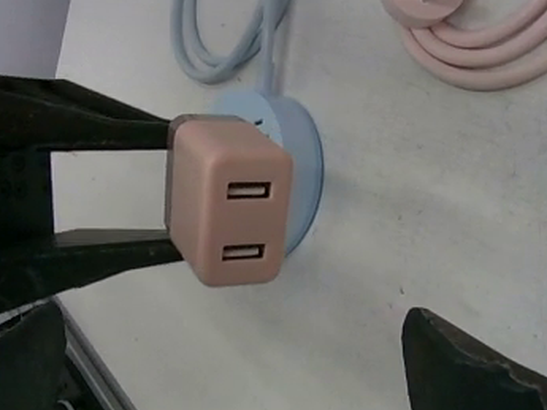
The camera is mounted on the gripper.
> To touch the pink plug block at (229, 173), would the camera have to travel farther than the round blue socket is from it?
No
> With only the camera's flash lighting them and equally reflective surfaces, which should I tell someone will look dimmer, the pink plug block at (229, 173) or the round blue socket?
The round blue socket
